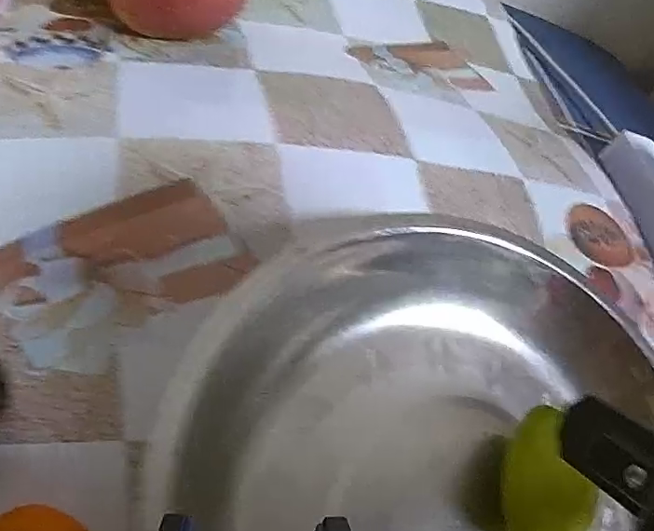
Q1. Which is closer to where the photo was taken from, point (94, 86) or point (183, 472)?
A1. Point (183, 472)

Q2. i need the depth for point (503, 488)
A rough figure will do.
A2. 18 centimetres

Q3. Point (61, 411) — depth? A rough figure will do.
A3. 16 centimetres

